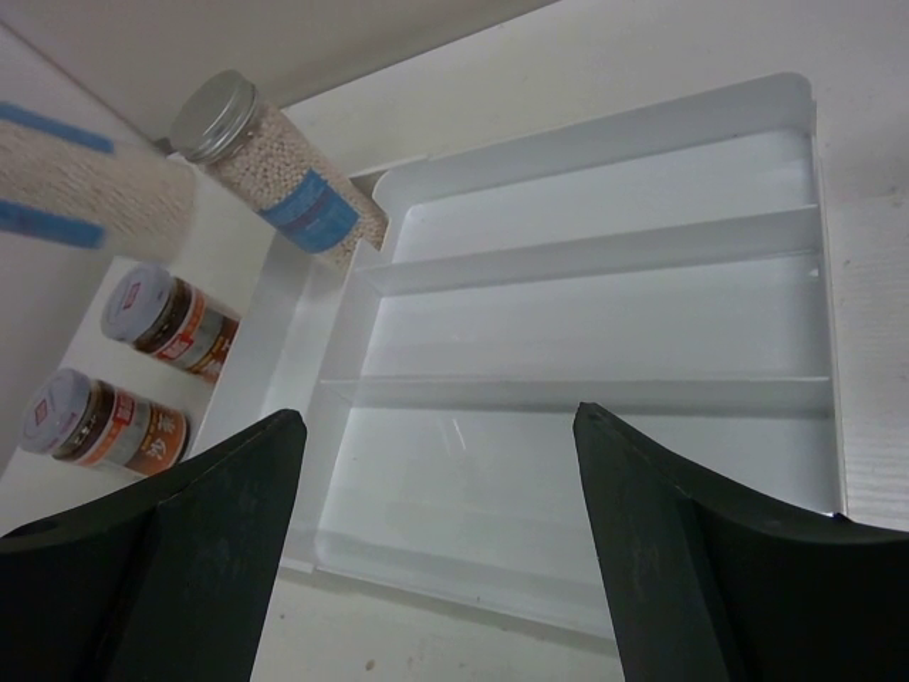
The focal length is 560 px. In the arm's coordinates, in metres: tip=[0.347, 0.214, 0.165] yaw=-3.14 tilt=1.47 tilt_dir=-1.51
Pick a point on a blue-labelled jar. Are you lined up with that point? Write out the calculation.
Blue-labelled jar: pixel (277, 178)
Going straight down, the gripper lands at: (606, 535)
Error right in the picture ≈ -0.132 m
Error up in the picture ≈ 0.203 m
Picture right, in the arm's axes = (cos(yaw), sin(yaw)) = (cos(-3.14), sin(-3.14)) = (-1.000, -0.002)
Picture up, in the arm's axes = (-sin(yaw), cos(yaw)) = (0.002, -1.000)
Move = error right × picture right + error up × picture up = -0.132 × (-1.000, -0.002) + 0.203 × (0.002, -1.000) = (0.132, -0.203) m
Target = tip + move = (0.347, 0.214) + (0.132, -0.203) = (0.479, 0.011) m
Distance to move = √(0.132² + (-0.203)²) = 0.242 m
Lined up (within 0.02 m)? 0.242 ≥ 0.02, so no
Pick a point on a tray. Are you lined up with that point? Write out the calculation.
Tray: pixel (597, 142)
Going straight down, the gripper lands at: (606, 535)
Error right in the picture ≈ 0.039 m
Error up in the picture ≈ 0.217 m
Picture right, in the arm's axes = (cos(yaw), sin(yaw)) = (cos(-3.14), sin(-3.14)) = (-1.000, -0.002)
Picture up, in the arm's axes = (-sin(yaw), cos(yaw)) = (0.002, -1.000)
Move = error right × picture right + error up × picture up = 0.039 × (-1.000, -0.002) + 0.217 × (0.002, -1.000) = (-0.039, -0.217) m
Target = tip + move = (0.347, 0.214) + (-0.039, -0.217) = (0.308, -0.003) m
Distance to move = √((-0.039)² + (-0.217)²) = 0.220 m
Lined up (within 0.02 m)? 0.220 ≥ 0.02, so no
